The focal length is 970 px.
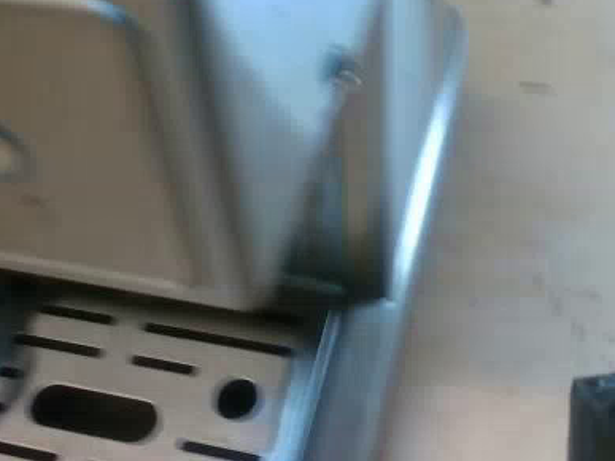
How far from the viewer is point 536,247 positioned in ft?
1.606

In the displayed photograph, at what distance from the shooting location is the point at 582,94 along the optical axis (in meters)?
0.545

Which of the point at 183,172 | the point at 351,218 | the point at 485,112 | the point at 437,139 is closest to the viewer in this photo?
the point at 183,172

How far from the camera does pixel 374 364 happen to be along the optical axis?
1.314ft

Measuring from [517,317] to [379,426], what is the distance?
0.350ft

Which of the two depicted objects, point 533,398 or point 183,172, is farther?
point 533,398

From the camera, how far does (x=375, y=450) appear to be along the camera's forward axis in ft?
1.422

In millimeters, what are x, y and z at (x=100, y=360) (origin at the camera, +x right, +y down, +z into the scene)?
(-87, 55, 406)

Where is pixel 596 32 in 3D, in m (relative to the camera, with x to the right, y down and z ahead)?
(0.164, -0.113, 0.571)

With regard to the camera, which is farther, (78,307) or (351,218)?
(78,307)

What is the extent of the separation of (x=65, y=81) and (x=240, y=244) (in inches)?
2.13

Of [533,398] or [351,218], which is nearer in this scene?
[351,218]

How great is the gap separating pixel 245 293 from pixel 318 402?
17.9 cm

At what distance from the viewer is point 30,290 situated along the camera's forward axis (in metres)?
0.430

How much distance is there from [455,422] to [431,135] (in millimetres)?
135

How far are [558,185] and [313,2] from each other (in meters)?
0.315

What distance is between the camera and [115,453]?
1.248 feet

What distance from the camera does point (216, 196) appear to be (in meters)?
0.191

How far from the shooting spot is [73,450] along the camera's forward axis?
0.382 metres

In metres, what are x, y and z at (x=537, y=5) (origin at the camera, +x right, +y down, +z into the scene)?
(0.135, -0.133, 0.588)

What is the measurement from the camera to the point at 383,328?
0.410 m

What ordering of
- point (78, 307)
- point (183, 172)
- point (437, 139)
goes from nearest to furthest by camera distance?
point (183, 172) < point (78, 307) < point (437, 139)

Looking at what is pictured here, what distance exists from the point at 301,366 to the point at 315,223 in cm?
6.2
